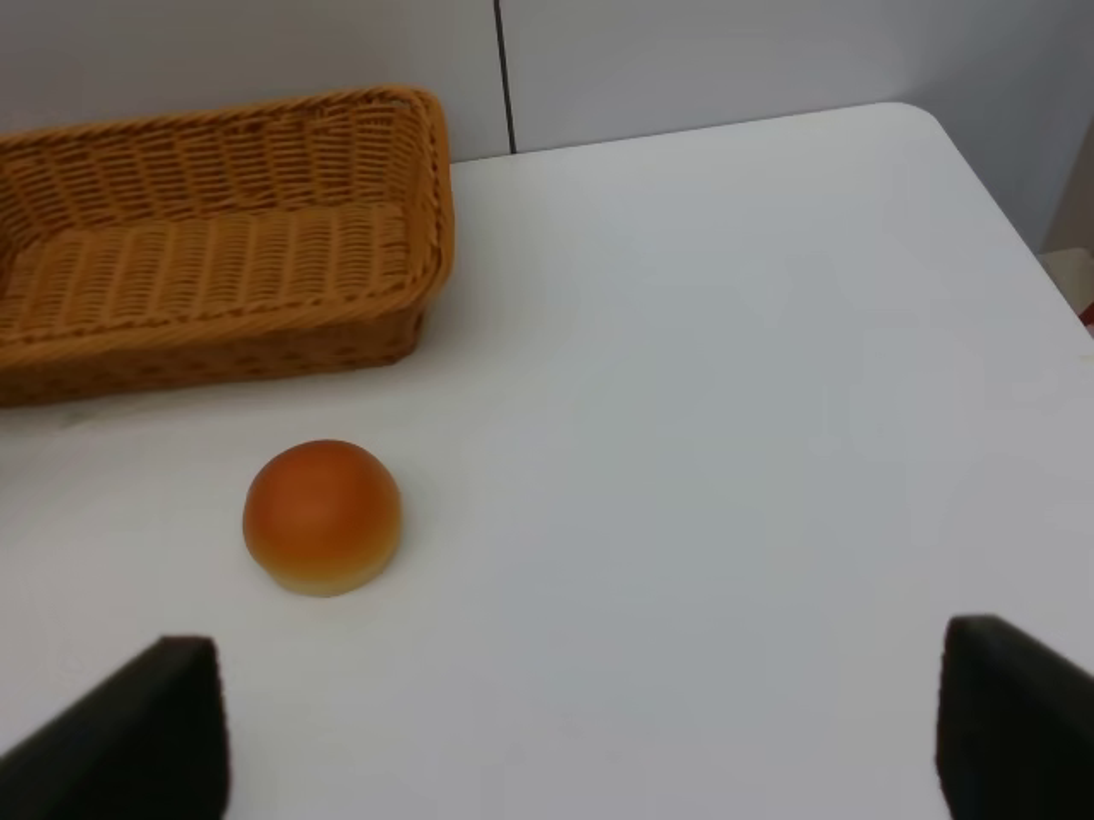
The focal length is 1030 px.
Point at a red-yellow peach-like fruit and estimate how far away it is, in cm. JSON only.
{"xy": [322, 516], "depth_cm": 42.2}
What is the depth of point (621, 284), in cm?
57.1
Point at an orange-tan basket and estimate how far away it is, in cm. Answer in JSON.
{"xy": [223, 333], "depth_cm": 47.7}
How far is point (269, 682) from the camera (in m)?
0.422
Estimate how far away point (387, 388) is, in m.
0.531
